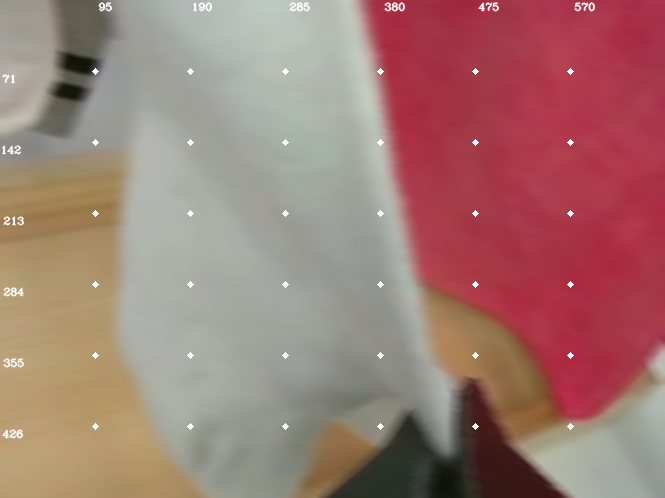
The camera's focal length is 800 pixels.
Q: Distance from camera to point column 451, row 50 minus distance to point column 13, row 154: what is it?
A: About -5.6 inches.
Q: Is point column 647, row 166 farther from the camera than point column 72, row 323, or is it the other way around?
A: Point column 72, row 323.
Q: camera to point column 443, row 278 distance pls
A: About 19.1 inches.
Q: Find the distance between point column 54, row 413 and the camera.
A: About 16.7 inches.
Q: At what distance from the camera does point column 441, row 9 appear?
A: About 14.7 inches.
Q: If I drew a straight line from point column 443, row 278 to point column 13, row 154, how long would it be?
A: About 10.8 inches.
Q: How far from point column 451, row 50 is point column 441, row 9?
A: About 0.8 inches.
